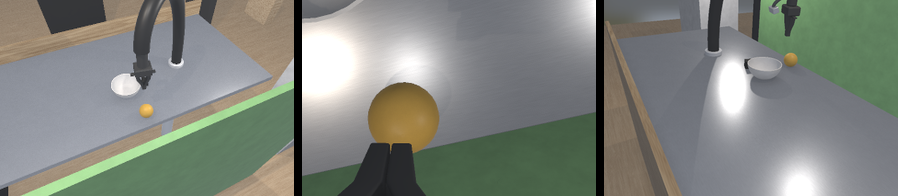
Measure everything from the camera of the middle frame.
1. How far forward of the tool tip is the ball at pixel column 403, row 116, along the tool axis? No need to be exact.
9 centimetres
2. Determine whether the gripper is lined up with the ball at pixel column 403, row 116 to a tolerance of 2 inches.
yes
